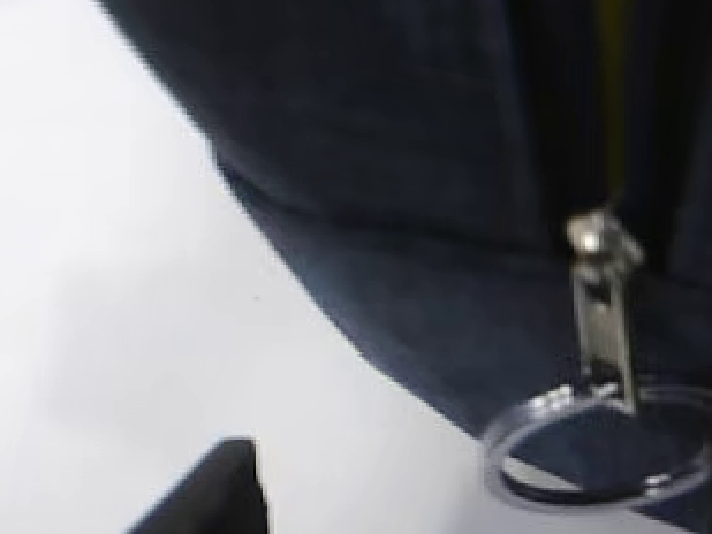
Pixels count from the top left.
**Question:** How far apart are the point at [95, 413] and the point at [570, 153] in real space, point to point? Round it.
**Answer:** Roughly 15 centimeters

**Question:** Camera distance of the point at [81, 532]? Round it.
**Answer:** Roughly 21 centimeters

**Question:** Estimate how far the point at [81, 532] lies from the point at [558, 374] in the physical scene. Round it.
**Answer:** Roughly 12 centimeters

**Question:** How far is the point at [561, 208] from the point at [65, 47]? Round it.
**Answer:** Roughly 20 centimeters

**Question:** For this image, determine the depth of the point at [558, 374]. Round it.
**Answer:** Roughly 12 centimeters

**Question:** What's the range from the camera to the point at [65, 47]? Round it.
**Answer:** Roughly 28 centimeters

